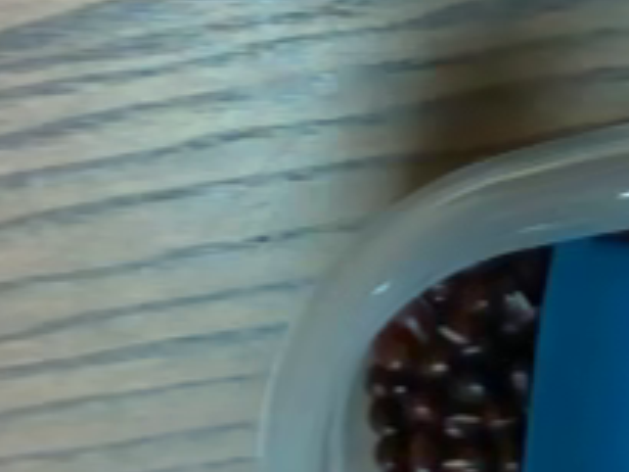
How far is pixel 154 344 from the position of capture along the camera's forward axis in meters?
0.206

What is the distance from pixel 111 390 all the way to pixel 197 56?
6.9 cm

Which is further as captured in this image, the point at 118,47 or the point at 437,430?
the point at 118,47

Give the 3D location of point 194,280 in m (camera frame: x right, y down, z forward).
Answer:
(-0.022, 0.009, 0.201)

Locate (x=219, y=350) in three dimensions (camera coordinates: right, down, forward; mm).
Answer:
(-17, 23, 204)

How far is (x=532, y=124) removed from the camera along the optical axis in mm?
184

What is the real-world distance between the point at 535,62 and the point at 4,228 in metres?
0.105

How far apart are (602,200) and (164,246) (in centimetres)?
10.1

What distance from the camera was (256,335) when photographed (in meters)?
0.202

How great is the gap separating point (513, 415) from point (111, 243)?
0.278 ft

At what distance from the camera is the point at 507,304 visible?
0.159 metres

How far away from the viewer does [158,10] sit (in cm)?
18.9

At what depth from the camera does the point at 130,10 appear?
0.189 meters

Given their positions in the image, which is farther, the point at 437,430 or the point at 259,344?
the point at 259,344

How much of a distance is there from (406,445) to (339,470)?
38mm

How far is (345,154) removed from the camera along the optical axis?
0.191 metres

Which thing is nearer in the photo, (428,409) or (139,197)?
(428,409)

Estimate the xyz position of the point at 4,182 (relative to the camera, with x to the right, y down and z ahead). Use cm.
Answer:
(-5.6, -1.0, 20.1)

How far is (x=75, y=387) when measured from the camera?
0.210m

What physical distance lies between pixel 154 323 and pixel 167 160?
0.106 ft

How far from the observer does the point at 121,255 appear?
0.662 ft
